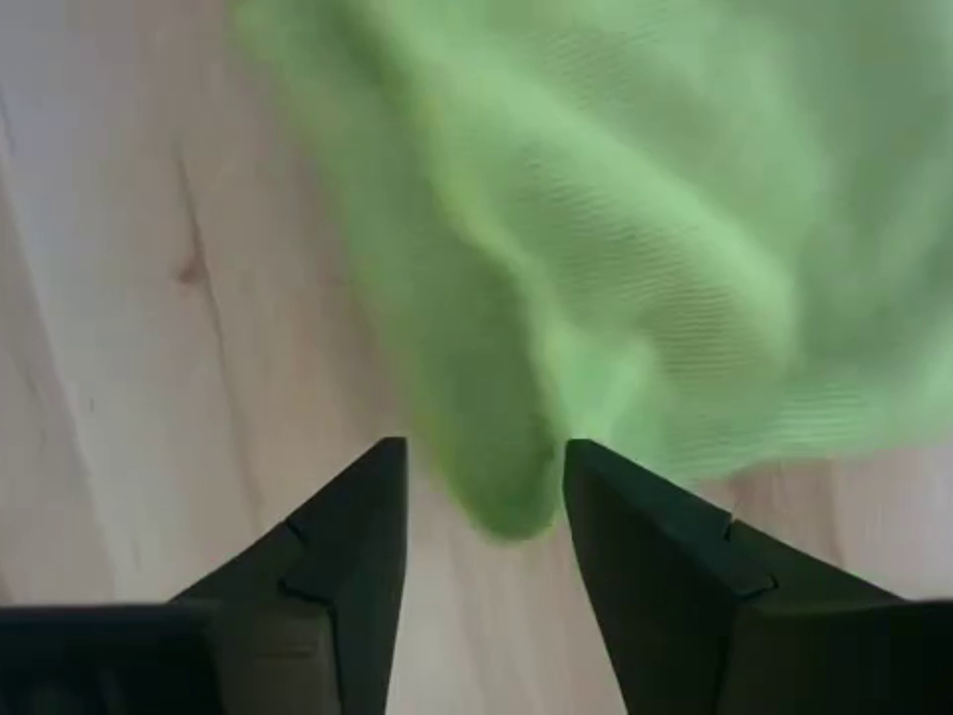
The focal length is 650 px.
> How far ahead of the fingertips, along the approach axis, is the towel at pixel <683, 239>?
Approx. 0.048 meters
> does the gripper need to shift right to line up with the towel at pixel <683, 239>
Yep
